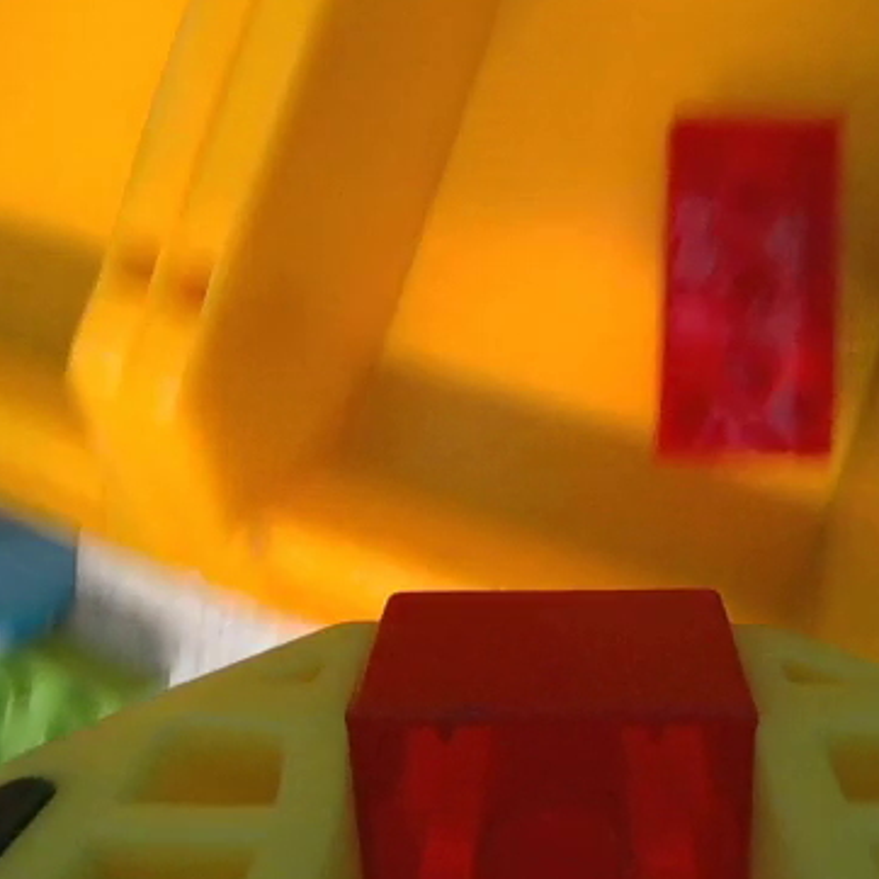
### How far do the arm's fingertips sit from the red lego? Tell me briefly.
About 0.029 m straight-line.

